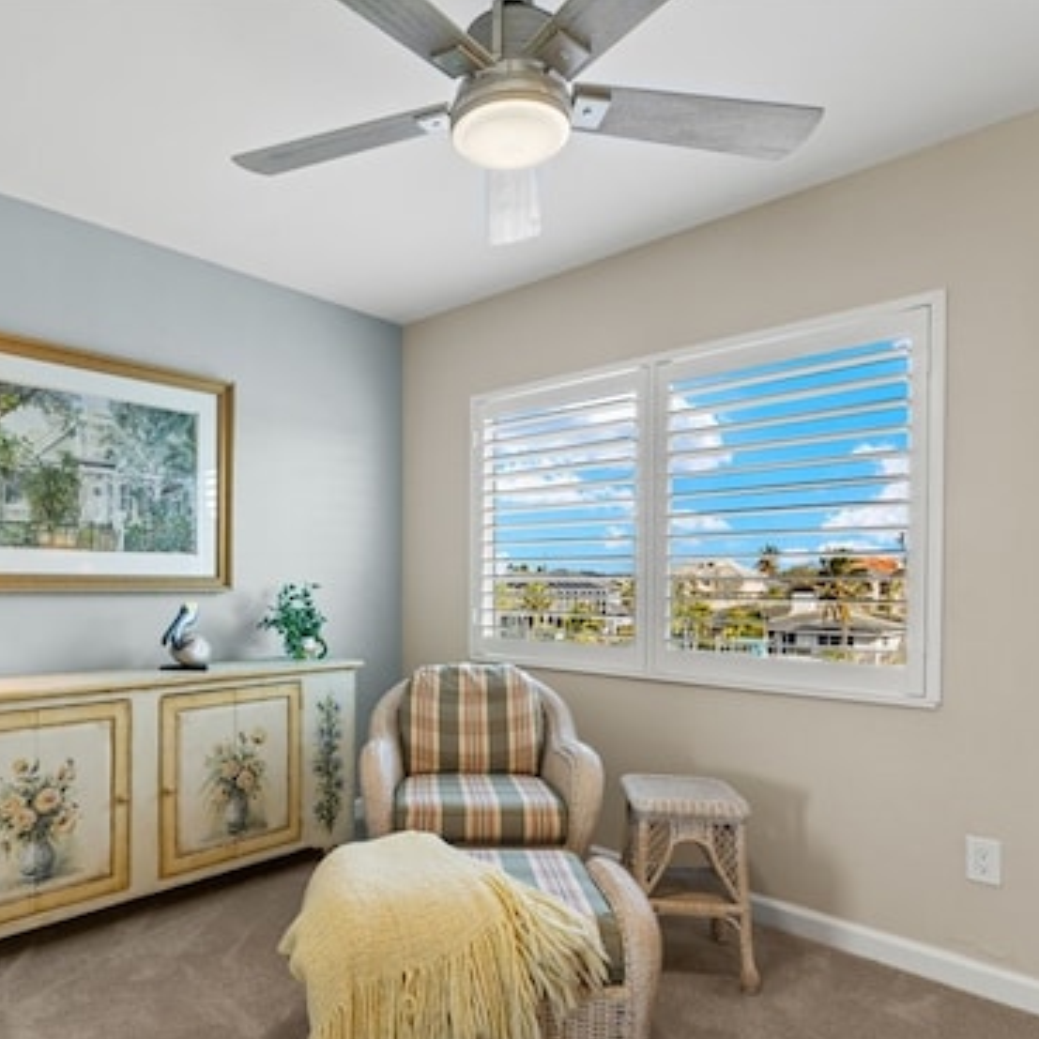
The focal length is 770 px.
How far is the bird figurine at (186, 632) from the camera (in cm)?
302.1
